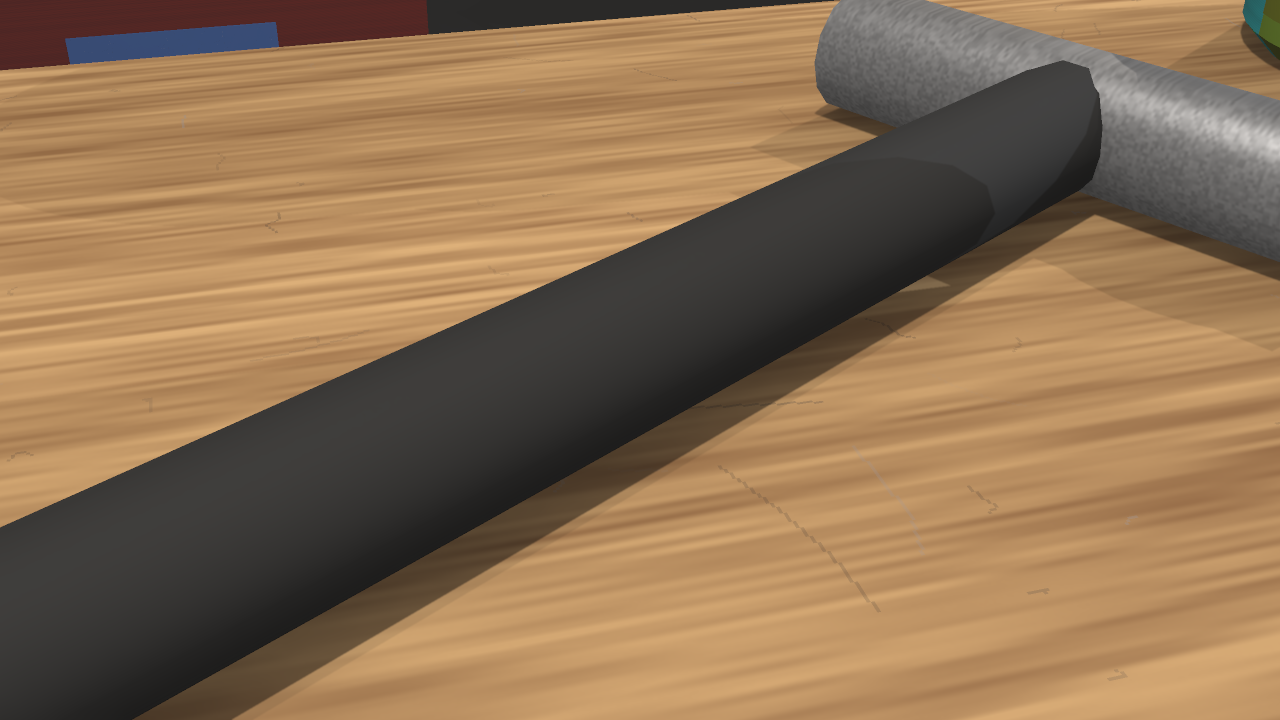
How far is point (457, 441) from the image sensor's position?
0.175 m

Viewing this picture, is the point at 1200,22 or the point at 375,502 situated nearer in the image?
the point at 375,502

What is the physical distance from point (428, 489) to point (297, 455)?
1.6cm

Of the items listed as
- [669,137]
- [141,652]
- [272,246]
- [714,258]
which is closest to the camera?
[141,652]

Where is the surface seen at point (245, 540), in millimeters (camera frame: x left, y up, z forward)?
(43, -20, 158)

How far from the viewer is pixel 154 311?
241 millimetres

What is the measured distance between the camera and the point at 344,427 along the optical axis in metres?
0.169

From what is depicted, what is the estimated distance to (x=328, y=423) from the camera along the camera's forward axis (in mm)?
169

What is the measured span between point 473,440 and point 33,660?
2.18 inches

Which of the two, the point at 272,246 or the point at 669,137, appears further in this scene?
the point at 669,137

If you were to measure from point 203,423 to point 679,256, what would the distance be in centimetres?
7.4

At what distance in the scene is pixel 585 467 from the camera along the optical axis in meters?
0.205

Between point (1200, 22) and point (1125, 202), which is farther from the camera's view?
point (1200, 22)

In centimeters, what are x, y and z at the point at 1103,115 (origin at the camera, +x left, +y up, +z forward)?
(-8.5, 4.5, 26.5)

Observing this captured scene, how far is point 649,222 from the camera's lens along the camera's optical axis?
27.1 centimetres

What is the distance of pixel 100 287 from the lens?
24.7 cm

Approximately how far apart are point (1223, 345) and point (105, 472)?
0.173 meters

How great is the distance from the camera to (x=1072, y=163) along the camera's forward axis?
0.854 feet

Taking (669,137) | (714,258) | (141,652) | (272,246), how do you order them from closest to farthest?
(141,652), (714,258), (272,246), (669,137)

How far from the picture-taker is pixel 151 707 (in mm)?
159

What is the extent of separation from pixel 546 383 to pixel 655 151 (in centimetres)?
12.4

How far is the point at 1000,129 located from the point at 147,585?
0.163 meters

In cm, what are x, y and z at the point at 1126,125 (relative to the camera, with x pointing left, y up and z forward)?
(-8.8, 4.2, 26.2)
